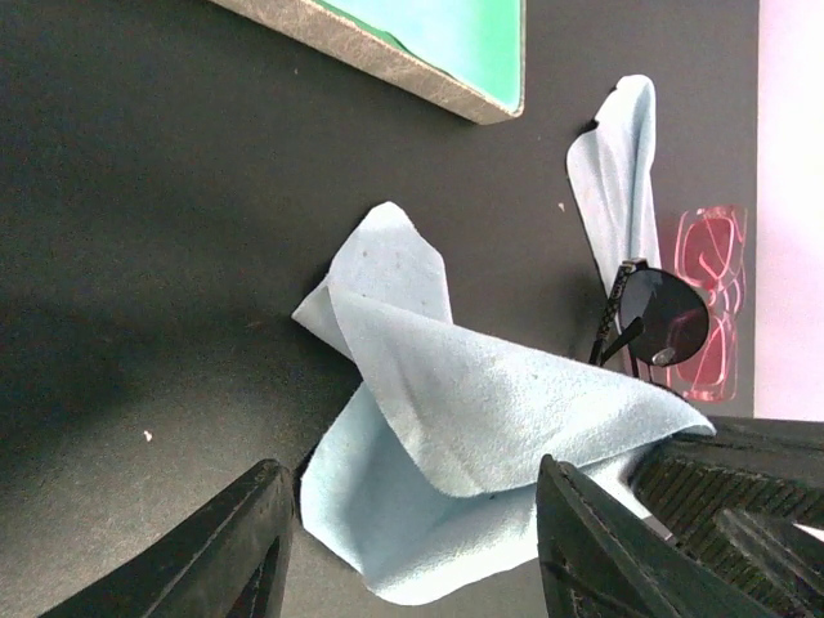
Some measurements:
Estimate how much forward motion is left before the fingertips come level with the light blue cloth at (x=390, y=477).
48 mm
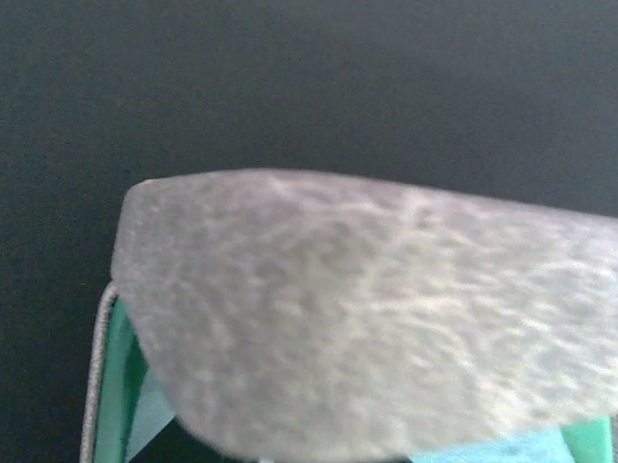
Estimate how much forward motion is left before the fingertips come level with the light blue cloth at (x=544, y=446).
21 mm
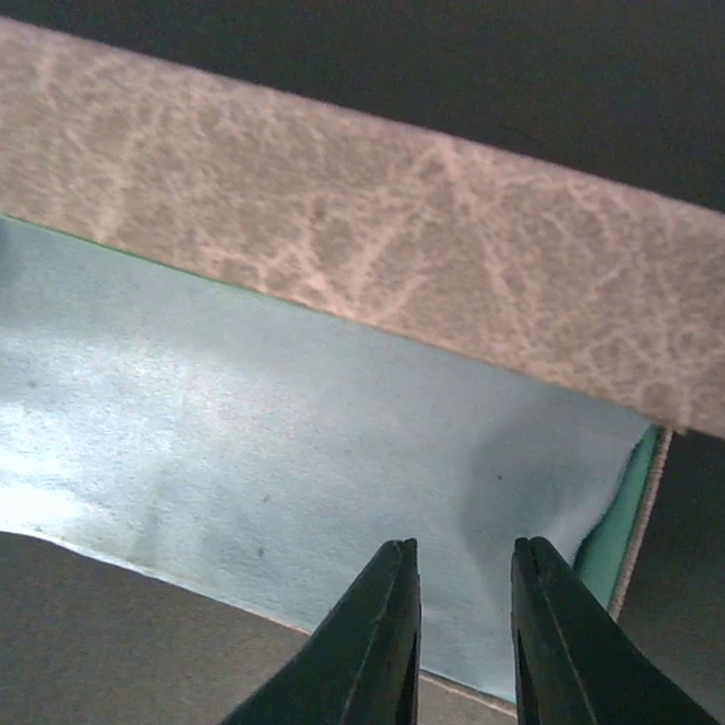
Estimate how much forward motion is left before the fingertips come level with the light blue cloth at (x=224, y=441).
36 mm
